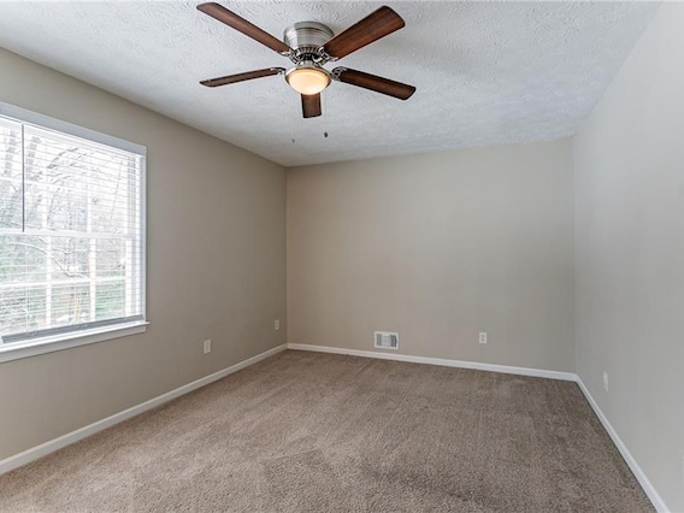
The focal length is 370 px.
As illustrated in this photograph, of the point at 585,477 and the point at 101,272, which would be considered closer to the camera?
the point at 585,477

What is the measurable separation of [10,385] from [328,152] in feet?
11.3

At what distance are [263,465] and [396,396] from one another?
1465 millimetres

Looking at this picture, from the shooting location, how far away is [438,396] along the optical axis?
333 cm

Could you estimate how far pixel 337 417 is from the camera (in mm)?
2922

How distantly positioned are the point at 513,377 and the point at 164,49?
4111 millimetres

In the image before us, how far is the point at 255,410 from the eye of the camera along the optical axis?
305cm

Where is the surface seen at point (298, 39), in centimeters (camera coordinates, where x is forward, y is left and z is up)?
(193, 23, 114)

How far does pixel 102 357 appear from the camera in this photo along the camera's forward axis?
2717 millimetres

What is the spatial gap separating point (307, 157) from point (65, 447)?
3565 millimetres

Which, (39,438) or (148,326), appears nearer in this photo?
(39,438)

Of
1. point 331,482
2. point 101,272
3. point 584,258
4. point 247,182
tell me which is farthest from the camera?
point 247,182

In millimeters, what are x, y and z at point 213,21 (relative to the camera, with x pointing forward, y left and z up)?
(1903, 663, 1216)

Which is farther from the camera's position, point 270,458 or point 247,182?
point 247,182

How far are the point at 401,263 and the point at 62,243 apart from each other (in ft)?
10.8

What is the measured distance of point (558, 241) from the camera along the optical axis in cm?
382

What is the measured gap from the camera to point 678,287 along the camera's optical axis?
165cm

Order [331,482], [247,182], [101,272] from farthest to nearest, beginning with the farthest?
1. [247,182]
2. [101,272]
3. [331,482]

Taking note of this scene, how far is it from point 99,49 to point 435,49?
1.99 m

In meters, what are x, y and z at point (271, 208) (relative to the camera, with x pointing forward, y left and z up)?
(4.74, 0.91, 0.61)

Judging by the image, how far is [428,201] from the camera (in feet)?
14.3

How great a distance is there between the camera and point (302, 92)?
200cm

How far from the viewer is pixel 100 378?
270cm
